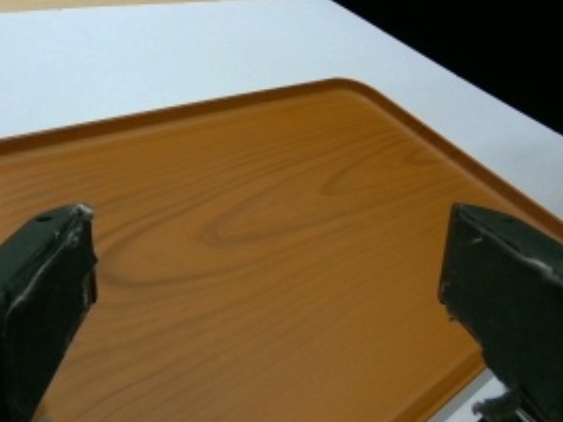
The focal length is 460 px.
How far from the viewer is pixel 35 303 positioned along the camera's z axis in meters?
0.07

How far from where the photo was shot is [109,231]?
266mm

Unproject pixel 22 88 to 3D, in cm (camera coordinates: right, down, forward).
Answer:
(-20.4, -9.7, 34.1)

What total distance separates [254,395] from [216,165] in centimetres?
17.1

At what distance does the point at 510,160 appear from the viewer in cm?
46.1

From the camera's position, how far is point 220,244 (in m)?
0.28

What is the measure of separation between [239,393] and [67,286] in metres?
0.16

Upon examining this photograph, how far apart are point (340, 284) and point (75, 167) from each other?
0.615 ft

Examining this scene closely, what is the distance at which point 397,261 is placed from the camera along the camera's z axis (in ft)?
1.04

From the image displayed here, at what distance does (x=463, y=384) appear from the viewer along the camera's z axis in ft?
0.84

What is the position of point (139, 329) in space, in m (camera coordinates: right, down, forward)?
(-0.072, 0.060, 0.229)

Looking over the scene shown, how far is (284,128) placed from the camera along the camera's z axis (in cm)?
39.5

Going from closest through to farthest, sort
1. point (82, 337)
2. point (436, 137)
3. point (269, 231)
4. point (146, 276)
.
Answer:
point (82, 337) → point (146, 276) → point (269, 231) → point (436, 137)

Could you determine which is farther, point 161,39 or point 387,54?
point 387,54

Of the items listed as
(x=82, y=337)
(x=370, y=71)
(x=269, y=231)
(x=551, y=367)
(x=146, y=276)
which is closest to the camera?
(x=551, y=367)

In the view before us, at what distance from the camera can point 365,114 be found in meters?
0.45

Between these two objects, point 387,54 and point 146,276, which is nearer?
point 146,276

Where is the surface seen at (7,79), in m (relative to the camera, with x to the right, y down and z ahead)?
(-0.219, -0.105, 0.345)

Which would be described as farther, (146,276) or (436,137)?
(436,137)

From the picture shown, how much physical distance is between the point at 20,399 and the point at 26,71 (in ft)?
1.21

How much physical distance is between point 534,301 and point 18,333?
79 mm

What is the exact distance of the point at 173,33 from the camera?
18.84 inches

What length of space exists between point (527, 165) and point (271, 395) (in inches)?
14.15
